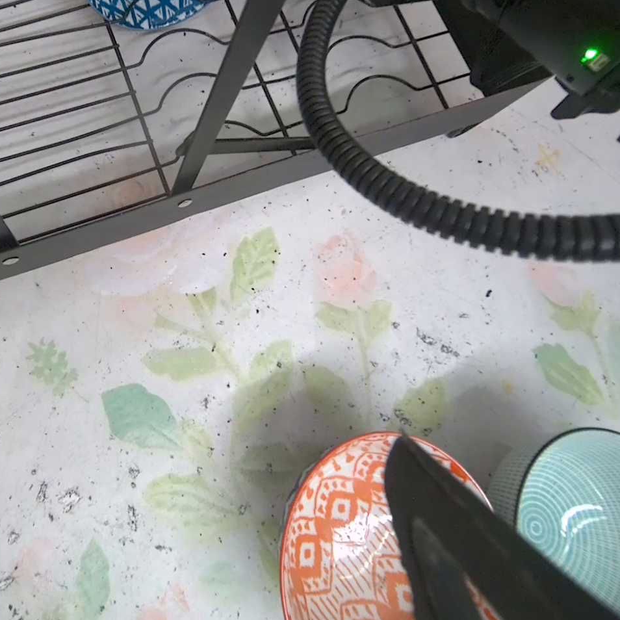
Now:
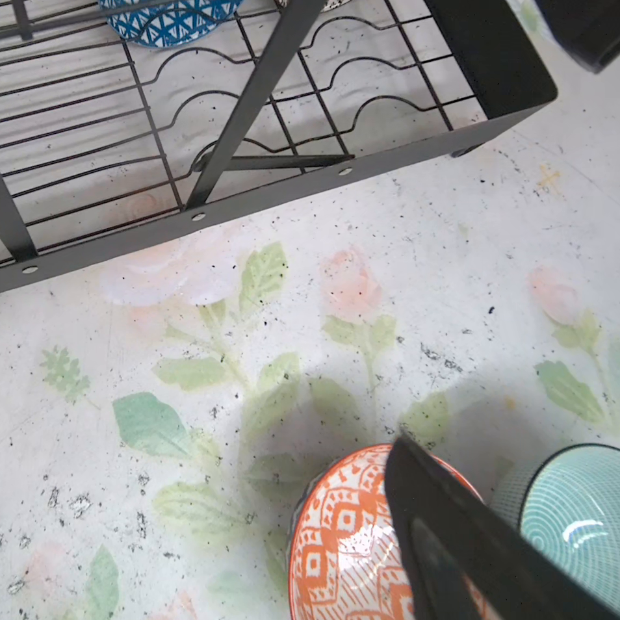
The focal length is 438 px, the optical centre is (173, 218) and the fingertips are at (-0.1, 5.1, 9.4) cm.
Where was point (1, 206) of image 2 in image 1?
out of view
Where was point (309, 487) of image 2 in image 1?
[302, 476]
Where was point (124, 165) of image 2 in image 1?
[110, 152]
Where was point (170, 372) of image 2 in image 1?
[160, 362]
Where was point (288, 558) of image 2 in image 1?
[281, 548]
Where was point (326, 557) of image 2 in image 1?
[320, 546]
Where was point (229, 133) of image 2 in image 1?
[210, 114]
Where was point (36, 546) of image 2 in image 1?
[25, 541]
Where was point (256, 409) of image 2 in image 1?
[248, 399]
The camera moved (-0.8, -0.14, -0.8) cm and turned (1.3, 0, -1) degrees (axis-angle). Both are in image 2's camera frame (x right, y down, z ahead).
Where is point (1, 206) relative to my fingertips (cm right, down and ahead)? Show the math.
In image 1: out of view, so can't triangulate
Depth by eye ≈ 16.2 cm
Right of the camera = (x − centre x) × depth / focal length = (1 − 173) × 16.2 / 438 = -6.4 cm
Down from the camera = (y − centre y) × depth / focal length = (206 − 218) × 16.2 / 438 = -0.4 cm
From the fingertips = (right, down, depth) − fingertips = (-6.4, -0.4, 16.2) − (-0.1, 5.1, 9.4) = (-6.3, -5.5, 6.8) cm
Between the fingers? no
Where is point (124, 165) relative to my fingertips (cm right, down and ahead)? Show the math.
In image 1: (110, 152)
Lens distortion: small
With the camera's turn undone = (110, 152) rotated by (-1.3, 0, 1) degrees = (111, 161)
Disparity in x = 111 − 124 = -13 px
Pixels from centre = 111 − 173 = -62 px
Depth = (focal length × move right − pixels from centre × move ahead) / disparity = (438 × (-0.8) − (-62) × (-0.8)) / (-13) = (-350.4 − 49.6) / (-13) = -400 / (-13) = 30.8 cm
Right of the camera ≈ -3.4 cm
Down from the camera ≈ -3.5 cm
From the fingertips = (right, down, depth) − fingertips = (-3.4, -3.5, 30.8) − (-0.1, 5.1, 9.4) = (-3.3, -8.6, 21.4) cm
Between the fingers? no
